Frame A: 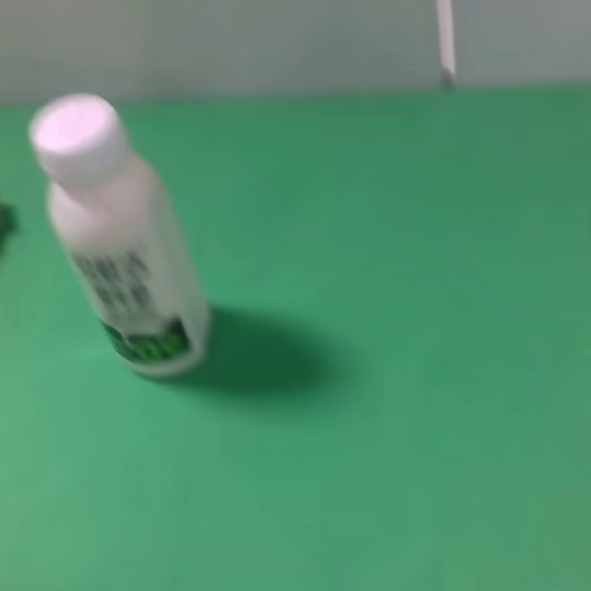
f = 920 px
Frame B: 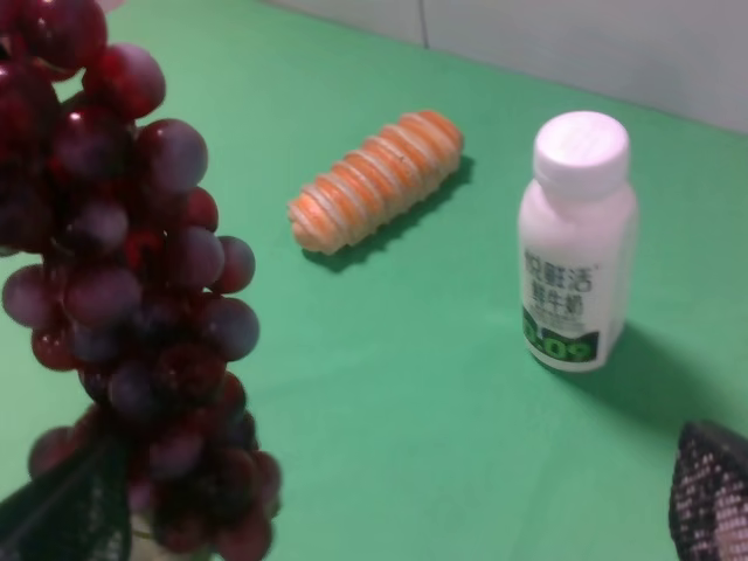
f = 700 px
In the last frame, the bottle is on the right.
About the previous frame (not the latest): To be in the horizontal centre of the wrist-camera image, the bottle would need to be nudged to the right.
